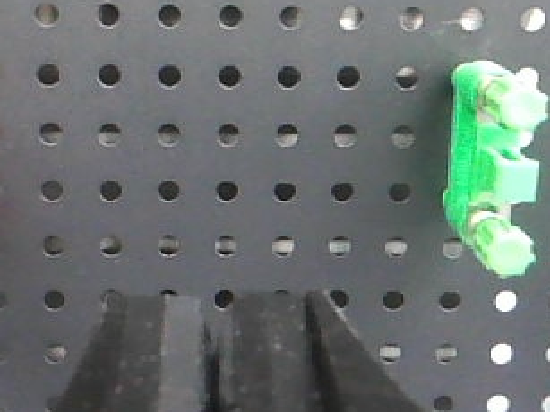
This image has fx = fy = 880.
Depth to the point at (x=310, y=103), please. I need it in inches. Answer in JSON. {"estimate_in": 9.5}
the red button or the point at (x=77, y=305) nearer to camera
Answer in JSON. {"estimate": null}
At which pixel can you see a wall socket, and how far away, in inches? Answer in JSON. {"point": null, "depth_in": null}
Tell me how far into the scene the green clip sits, measured from the camera. I need it in inches. Answer in JSON. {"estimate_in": 8.5}
I want to know how far the point at (x=233, y=31) is from the camera. I need it in inches. Answer in JSON. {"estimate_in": 9.2}
